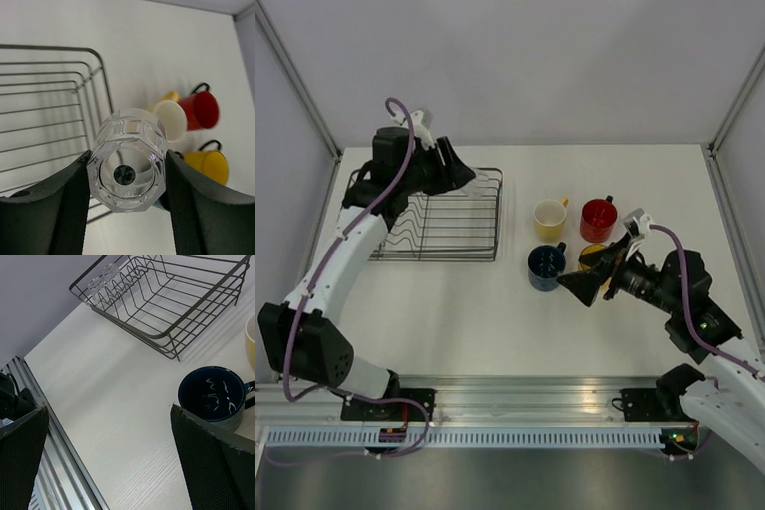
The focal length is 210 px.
Question: In the approach direction, what's the distance between the fingertips and the blue mug at pixel (211, 394)?
Answer: The along-axis distance from the fingertips to the blue mug at pixel (211, 394) works out to 129 mm.

Question: Say whether the arm needs to shift left or right to align with the blue mug at pixel (211, 394).
Answer: From the hand's current position, the blue mug at pixel (211, 394) is to the right.

